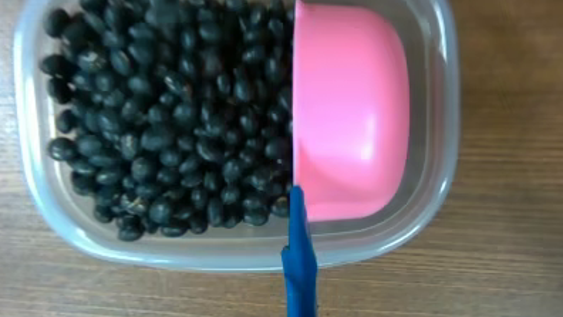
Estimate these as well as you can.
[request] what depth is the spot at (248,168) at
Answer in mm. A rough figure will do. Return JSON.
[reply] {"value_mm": 192}
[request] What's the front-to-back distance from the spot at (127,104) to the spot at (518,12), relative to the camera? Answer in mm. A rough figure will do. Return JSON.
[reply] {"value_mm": 50}
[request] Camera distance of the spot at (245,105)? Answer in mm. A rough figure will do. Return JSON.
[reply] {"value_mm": 191}
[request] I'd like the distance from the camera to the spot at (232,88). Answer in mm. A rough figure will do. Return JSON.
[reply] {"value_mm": 190}
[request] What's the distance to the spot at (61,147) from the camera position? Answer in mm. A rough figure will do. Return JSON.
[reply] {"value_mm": 178}
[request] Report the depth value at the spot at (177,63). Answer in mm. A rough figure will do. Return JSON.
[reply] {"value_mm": 184}
